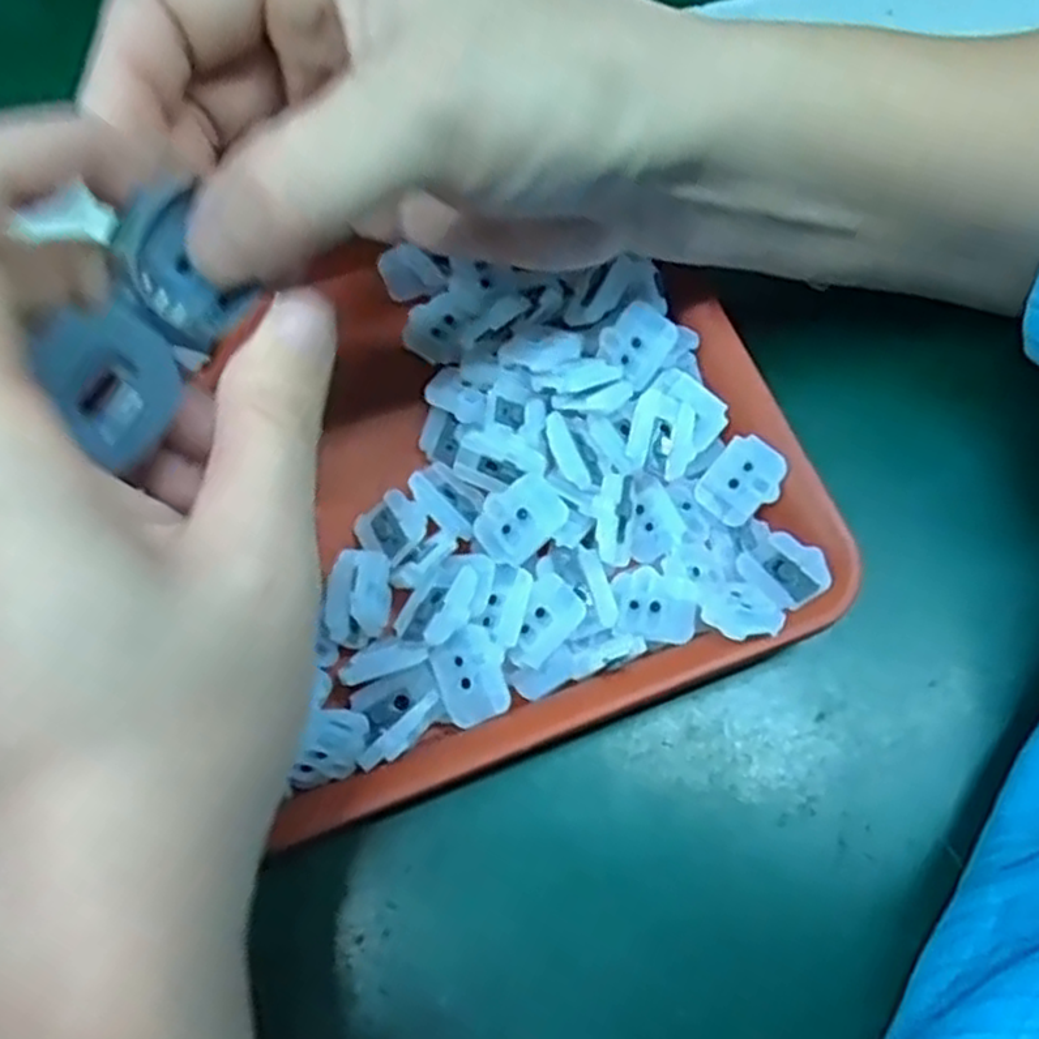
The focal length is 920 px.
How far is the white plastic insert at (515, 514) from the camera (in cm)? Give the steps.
Endpoints: (484, 549), (553, 488)
Real size ≈ 2.2 cm
Size in the image = sqrt((553 - 484)^2 + (549 - 488)^2) = 92 px
Distance = focal length * real size / size in the image = 920 * 2.2 / 92 = 22.0 cm
